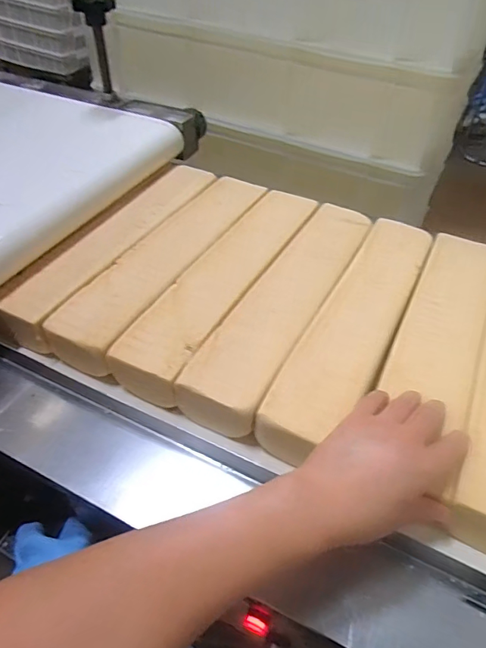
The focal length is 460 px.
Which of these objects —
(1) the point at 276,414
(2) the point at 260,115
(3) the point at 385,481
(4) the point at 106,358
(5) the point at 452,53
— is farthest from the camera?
(2) the point at 260,115

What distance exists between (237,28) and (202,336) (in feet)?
1.813

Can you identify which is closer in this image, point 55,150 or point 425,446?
point 425,446

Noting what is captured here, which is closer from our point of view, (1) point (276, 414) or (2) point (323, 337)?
(1) point (276, 414)

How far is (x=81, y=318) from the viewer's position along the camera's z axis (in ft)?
1.516

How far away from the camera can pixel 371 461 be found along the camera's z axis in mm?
305

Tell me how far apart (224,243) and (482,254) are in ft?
1.023

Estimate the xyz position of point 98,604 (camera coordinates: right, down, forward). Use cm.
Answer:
(-7.0, 13.7, 22.4)

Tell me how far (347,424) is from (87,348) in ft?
0.843

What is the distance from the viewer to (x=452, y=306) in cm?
49.1

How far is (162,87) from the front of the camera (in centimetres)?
88.5

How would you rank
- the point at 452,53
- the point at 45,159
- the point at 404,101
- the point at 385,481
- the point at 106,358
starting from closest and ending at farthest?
the point at 385,481
the point at 106,358
the point at 452,53
the point at 404,101
the point at 45,159

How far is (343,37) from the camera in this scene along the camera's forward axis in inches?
25.17

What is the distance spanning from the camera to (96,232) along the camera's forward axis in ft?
1.877

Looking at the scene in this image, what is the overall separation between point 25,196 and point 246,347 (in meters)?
1.035

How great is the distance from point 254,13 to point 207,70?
0.136 metres

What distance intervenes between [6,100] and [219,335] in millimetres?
916

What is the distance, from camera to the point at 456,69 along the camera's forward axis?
61.5 cm

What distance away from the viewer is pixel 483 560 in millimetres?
355

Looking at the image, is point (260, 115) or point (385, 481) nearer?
point (385, 481)

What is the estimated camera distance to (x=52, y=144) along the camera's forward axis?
1.224 m

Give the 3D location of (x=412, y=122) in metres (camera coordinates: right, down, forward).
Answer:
(0.242, -0.287, 0.659)

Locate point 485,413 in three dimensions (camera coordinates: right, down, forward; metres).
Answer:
(0.207, 0.076, 0.392)
